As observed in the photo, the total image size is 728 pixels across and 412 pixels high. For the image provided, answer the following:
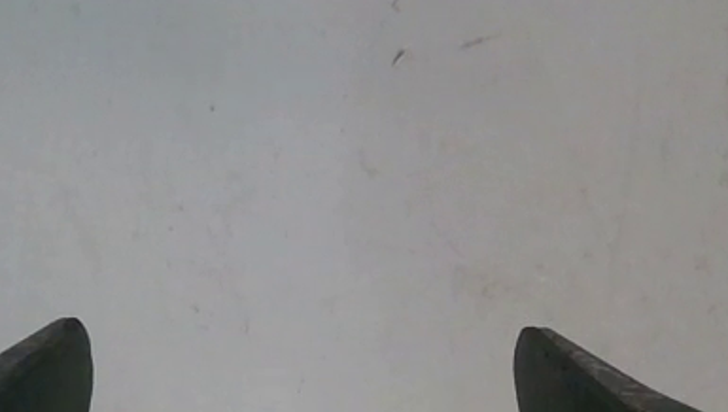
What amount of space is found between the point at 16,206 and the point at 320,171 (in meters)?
0.108

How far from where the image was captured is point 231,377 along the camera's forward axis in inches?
11.55

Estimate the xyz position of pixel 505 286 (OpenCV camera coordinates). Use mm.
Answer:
(56, 32, 327)

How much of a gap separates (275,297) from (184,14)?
10.7cm

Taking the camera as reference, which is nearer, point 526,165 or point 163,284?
point 163,284

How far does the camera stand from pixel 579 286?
1.106 ft

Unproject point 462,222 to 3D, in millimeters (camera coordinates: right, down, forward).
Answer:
(38, 7, 320)

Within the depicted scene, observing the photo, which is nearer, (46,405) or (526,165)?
(46,405)

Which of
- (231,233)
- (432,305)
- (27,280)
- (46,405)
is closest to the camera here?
(46,405)

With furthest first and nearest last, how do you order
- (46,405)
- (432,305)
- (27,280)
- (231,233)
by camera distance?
(432,305) → (231,233) → (27,280) → (46,405)

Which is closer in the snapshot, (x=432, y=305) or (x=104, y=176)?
(x=104, y=176)

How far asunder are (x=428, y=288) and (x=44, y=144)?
15.1cm

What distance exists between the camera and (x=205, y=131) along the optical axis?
289mm

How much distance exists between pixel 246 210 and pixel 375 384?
8.3cm

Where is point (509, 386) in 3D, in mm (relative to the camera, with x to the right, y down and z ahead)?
(58, 73, 328)

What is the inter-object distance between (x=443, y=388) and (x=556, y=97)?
0.407 ft

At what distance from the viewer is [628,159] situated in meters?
0.343

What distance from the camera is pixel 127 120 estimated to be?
0.281 metres

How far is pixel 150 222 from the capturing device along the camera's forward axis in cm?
28.4

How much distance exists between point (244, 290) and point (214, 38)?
9.1 cm

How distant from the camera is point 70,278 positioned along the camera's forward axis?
0.275m

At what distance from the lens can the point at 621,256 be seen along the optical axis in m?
0.343

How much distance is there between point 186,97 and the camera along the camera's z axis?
287mm
